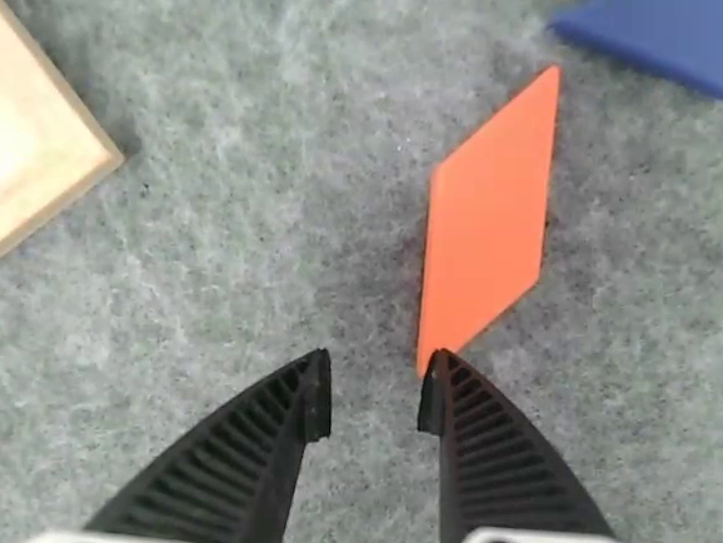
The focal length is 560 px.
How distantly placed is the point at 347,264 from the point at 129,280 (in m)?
0.05

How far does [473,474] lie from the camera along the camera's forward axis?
9.0 cm

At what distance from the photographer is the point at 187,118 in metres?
0.13

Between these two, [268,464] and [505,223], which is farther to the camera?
[505,223]

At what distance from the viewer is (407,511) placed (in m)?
0.14

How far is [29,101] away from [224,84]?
44mm

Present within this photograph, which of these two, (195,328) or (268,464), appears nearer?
(268,464)

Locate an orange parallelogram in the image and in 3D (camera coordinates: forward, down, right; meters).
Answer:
(490, 222), at (0.127, -0.011, 0.029)

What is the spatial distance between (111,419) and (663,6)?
0.16 m

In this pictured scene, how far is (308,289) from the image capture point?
13.5cm

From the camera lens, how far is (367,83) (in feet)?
0.42

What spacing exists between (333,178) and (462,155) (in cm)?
3.0

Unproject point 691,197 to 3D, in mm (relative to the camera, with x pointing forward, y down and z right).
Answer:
(135, -18, 79)

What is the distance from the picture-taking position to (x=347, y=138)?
0.13 m

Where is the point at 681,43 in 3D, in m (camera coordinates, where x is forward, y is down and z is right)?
(0.125, -0.050, 0.071)

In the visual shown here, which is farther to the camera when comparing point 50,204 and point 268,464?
point 50,204

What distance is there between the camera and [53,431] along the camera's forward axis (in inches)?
5.43

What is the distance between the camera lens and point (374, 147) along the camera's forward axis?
0.431 feet
